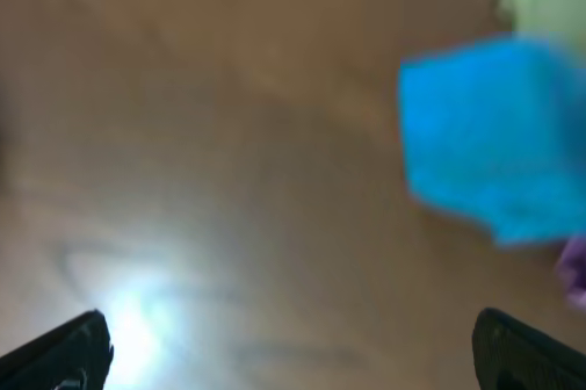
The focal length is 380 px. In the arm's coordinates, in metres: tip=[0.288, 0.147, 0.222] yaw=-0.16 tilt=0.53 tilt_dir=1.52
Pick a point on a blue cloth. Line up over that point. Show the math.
Blue cloth: at (533, 143)
Spot straight below the gripper: (303, 269)
Gap right in the image: about 0.175 m
Gap up in the image: about 0.101 m
Image right, in the arm's axes = (cos(yaw), sin(yaw)) = (cos(-0.16), sin(-0.16)) = (0.987, -0.159)
Image up, in the arm's axes = (-sin(yaw), cos(yaw)) = (0.159, 0.987)
Move = gap right * image right + gap up * image up = 0.175 * (0.987, -0.159) + 0.101 * (0.159, 0.987) = (0.189, 0.072) m
Target = tip + move = (0.288, 0.147) + (0.189, 0.072) = (0.477, 0.219) m
Length of the move = sqrt(0.189^2 + 0.072^2) = 0.202 m
Already lined up (within 0.02 m)? 0.202 >= 0.02, so no
